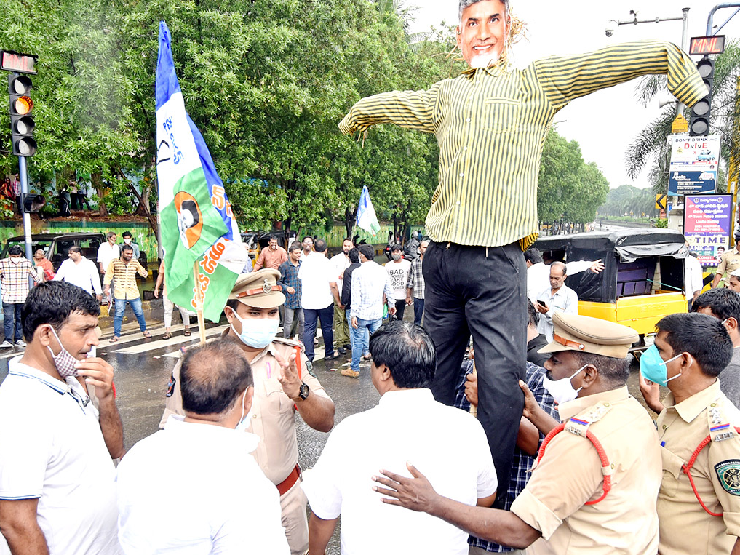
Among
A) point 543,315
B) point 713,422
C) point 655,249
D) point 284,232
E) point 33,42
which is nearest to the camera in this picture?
point 713,422

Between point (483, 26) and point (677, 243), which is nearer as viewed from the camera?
point (483, 26)

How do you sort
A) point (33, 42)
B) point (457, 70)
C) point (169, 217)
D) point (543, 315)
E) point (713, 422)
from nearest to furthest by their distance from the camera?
point (713, 422)
point (169, 217)
point (543, 315)
point (33, 42)
point (457, 70)

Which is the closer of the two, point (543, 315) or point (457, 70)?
point (543, 315)

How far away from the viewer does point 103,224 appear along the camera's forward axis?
20.2 metres

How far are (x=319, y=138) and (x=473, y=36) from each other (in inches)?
580

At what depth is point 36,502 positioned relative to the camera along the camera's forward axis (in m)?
2.06

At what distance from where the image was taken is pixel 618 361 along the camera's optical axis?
208cm

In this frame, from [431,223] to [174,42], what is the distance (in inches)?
497

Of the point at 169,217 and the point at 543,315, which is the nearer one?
the point at 169,217

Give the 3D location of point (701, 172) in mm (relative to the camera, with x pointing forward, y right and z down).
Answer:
(11287, 6249, -1988)

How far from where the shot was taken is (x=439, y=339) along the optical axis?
266 centimetres

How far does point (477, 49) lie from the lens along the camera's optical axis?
2.64 meters

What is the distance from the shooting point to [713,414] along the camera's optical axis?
2.14m

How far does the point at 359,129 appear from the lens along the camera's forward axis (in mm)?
2961

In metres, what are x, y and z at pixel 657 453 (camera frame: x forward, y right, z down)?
(1.99, 0.96, 0.59)

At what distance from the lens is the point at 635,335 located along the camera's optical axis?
214cm

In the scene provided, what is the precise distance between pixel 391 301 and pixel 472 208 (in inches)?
298

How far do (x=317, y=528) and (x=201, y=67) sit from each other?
41.2 ft

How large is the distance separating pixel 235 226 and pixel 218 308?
1.56 meters

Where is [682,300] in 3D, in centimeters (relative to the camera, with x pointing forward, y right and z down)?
(921, 480, 36)

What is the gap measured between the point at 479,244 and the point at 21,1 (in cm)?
1828

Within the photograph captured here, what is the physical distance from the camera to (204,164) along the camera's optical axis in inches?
166
